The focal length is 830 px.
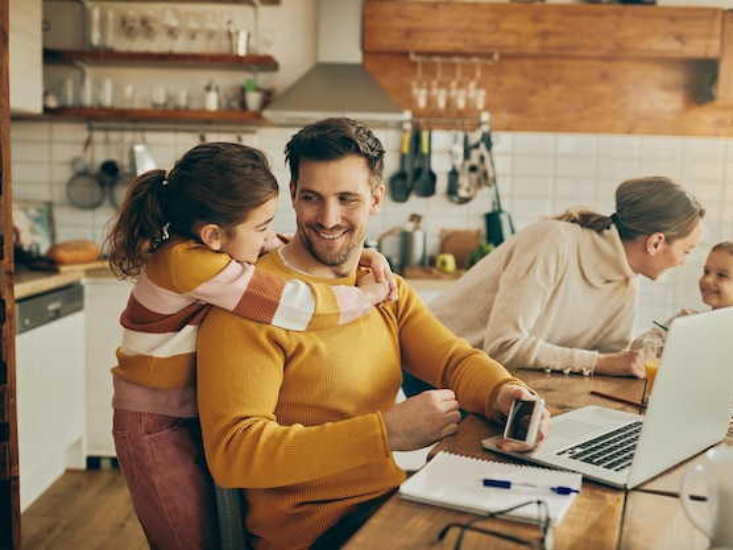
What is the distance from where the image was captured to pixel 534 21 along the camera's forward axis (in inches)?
154

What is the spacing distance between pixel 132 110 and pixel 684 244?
8.87ft

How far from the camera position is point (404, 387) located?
234cm

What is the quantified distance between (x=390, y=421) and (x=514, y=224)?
2.97 meters

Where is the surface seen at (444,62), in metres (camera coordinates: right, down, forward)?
(0.39, -1.05, 4.10)

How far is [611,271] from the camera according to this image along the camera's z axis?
7.25 feet

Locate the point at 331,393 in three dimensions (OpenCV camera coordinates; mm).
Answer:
(-62, 210, 1466)

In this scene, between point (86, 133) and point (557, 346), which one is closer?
point (557, 346)

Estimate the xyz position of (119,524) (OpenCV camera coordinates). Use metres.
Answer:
(-0.91, 0.92, 3.05)

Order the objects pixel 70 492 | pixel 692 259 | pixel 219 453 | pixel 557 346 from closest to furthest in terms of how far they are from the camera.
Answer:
pixel 219 453
pixel 557 346
pixel 70 492
pixel 692 259

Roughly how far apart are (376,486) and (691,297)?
3.05 metres

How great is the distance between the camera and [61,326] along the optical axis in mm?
3387

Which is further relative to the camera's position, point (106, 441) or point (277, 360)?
point (106, 441)

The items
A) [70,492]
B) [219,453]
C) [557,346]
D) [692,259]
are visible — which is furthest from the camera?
[692,259]

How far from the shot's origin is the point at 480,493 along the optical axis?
113cm

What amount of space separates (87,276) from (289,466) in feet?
8.53

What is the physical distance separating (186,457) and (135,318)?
26 centimetres

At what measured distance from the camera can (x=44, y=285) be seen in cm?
322

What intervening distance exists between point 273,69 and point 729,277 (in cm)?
250

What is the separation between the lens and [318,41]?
401cm

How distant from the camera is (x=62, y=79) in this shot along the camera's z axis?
4.12 metres

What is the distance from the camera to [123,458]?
1459 mm

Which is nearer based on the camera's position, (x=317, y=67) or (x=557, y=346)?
(x=557, y=346)
